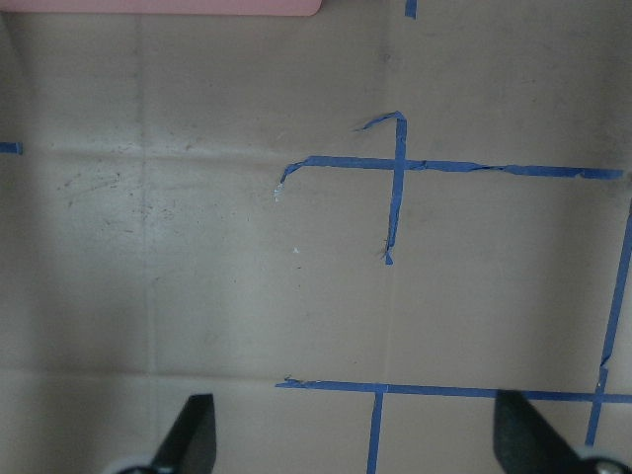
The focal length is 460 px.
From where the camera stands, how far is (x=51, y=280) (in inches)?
18.93

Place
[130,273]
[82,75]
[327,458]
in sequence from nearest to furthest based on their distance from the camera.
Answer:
[82,75] → [130,273] → [327,458]

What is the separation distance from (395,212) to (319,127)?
0.113 m

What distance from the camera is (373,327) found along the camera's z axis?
0.486 metres

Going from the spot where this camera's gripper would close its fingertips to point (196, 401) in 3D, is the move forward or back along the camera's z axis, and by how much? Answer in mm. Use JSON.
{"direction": "back", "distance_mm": 21}

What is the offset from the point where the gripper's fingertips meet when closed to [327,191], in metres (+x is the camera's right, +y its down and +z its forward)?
(-0.003, -0.103, 0.297)

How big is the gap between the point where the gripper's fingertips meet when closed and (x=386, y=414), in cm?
37.9

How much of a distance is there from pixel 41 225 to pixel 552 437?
19.52 inches

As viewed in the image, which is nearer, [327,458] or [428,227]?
[428,227]

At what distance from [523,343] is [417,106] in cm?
27.3

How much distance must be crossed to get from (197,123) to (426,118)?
220 mm

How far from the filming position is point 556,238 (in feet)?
1.522

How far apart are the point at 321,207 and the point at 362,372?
7.30 inches

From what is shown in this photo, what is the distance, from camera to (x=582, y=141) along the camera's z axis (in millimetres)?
444

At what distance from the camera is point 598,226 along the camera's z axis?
46.1 cm

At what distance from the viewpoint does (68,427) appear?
516mm

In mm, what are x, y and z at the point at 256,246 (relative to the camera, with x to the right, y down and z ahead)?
(-63, 10, 470)

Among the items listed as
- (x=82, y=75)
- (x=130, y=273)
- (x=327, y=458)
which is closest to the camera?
(x=82, y=75)

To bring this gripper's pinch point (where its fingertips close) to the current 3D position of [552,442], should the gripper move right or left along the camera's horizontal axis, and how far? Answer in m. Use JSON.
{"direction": "right", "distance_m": 0.046}

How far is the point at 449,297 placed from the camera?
479mm

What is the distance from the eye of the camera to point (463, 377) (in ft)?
1.630

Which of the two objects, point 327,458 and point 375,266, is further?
point 327,458

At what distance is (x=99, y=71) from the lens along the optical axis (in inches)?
17.20

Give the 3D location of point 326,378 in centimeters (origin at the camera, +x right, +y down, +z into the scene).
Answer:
(0.9, 15.4, 49.9)

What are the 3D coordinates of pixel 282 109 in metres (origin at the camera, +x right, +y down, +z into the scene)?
(-0.034, -0.123, 0.442)

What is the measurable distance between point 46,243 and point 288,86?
295 mm
